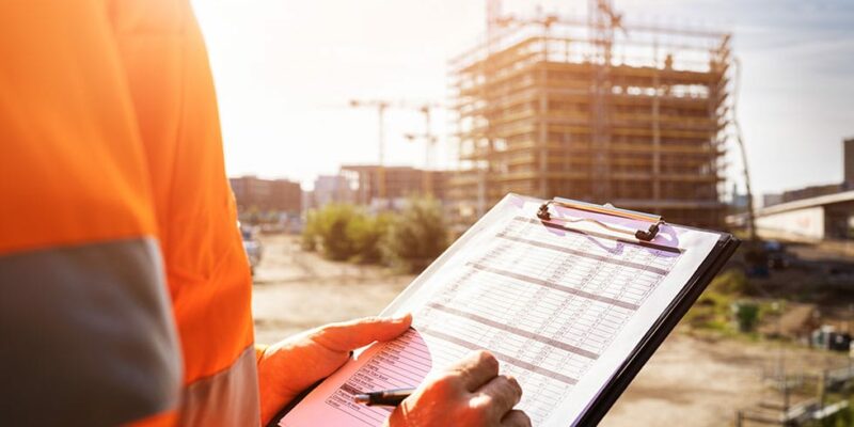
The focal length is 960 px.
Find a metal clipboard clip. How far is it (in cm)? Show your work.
Position in the image: (605, 210)
Endpoints: (540, 205), (663, 224)
Apparent span = √((663 − 540)² + (224 − 205)²) = 124 px
True span ≈ 11.2 cm
Distance from the camera = focal length × true span ÷ apparent span = 960 × 11.2 ÷ 124 = 86.7 cm
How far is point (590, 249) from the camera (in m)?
0.86
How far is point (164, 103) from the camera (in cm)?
80.1
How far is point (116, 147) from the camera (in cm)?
79.4
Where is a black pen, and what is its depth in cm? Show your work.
Position in the image: (383, 397)
Endpoints: (353, 400), (414, 390)
Apparent span = √((414 − 353)² + (400 − 390)²) = 62 px
True span ≈ 5.4 cm
Distance from the camera = focal length × true span ÷ apparent span = 960 × 5.4 ÷ 62 = 83.6 cm
